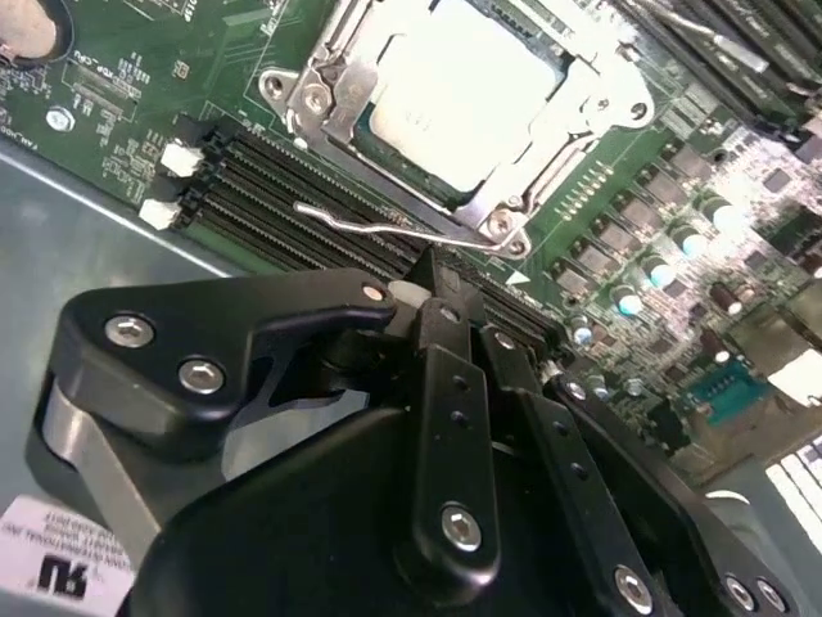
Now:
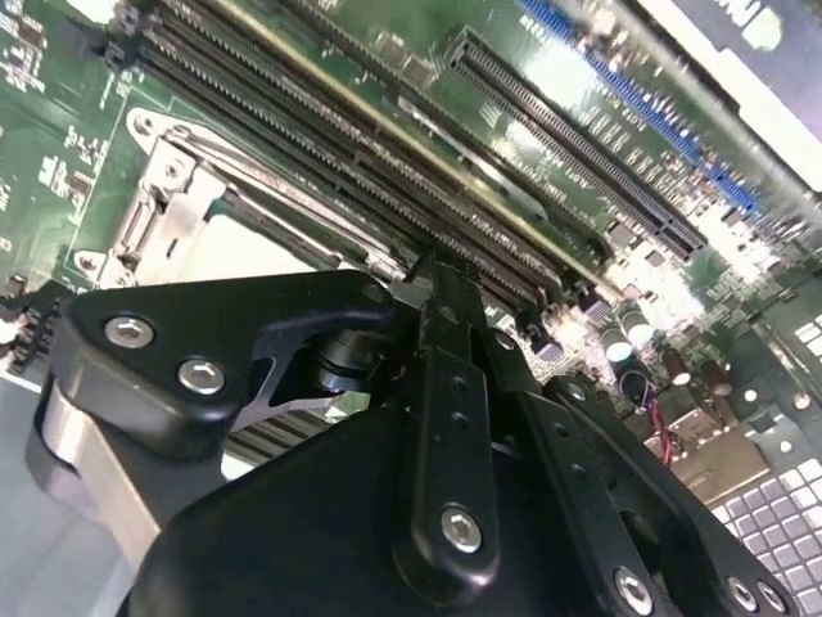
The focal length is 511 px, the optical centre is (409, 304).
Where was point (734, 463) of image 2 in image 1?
out of view
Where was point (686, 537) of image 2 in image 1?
on the gripper
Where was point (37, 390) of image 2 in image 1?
[191, 260]
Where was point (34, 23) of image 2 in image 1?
out of view
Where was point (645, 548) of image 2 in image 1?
on the gripper
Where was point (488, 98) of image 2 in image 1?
out of view
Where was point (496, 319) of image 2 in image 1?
[730, 132]
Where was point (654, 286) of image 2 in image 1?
out of view
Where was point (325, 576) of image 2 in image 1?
on the gripper
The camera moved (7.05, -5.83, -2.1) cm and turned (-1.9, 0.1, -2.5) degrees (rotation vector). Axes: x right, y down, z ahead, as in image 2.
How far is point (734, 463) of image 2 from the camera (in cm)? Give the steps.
Same point in image 1: out of view, so can't triangulate
Estimated depth ≈ 17.1 cm
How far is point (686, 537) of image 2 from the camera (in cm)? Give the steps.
Same point in image 1: it moves with the camera, so can't triangulate
Estimated depth ≈ 8.8 cm
